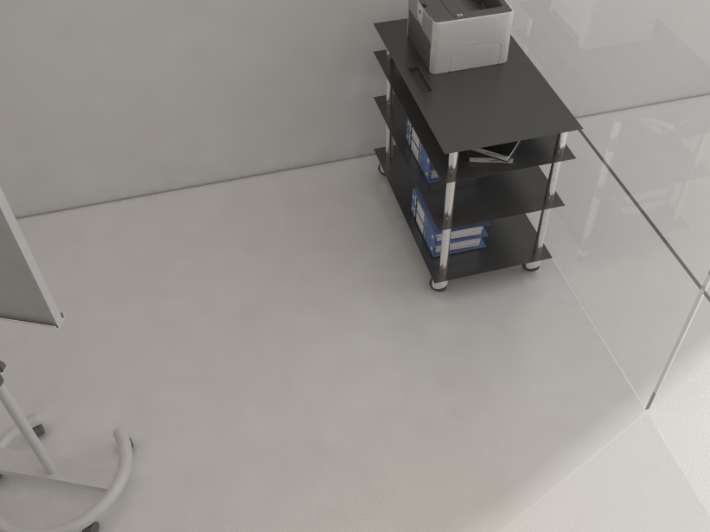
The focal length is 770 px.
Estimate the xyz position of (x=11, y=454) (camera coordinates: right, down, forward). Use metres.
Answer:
(-1.26, 0.69, 2.87)

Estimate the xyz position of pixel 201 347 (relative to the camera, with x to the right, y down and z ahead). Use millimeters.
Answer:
(-660, 349, 3321)

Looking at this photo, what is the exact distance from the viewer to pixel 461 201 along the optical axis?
10.7ft

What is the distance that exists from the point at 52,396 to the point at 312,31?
1.97m

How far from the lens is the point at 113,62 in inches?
136

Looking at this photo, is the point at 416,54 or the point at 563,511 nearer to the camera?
the point at 563,511

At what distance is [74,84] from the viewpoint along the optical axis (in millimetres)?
3472

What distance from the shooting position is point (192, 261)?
3.67 metres

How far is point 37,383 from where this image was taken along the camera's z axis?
3214 mm

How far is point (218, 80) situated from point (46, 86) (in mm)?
753

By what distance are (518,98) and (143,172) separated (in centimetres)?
193

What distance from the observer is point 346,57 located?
3724mm

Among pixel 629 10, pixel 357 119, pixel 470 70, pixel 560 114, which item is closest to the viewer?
pixel 629 10

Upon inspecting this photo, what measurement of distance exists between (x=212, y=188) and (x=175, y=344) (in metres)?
1.02

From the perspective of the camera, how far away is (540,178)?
3.34 meters

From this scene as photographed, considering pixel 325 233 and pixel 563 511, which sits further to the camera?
pixel 325 233

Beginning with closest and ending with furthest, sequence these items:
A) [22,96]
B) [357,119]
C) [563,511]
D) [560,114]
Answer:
[563,511] < [560,114] < [22,96] < [357,119]

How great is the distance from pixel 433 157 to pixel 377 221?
0.83m

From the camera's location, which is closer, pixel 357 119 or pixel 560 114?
pixel 560 114

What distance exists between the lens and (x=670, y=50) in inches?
95.0

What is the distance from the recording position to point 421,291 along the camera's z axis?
351cm

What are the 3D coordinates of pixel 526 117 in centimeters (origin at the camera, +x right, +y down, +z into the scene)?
(67, -58, 299)

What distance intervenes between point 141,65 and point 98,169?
622mm
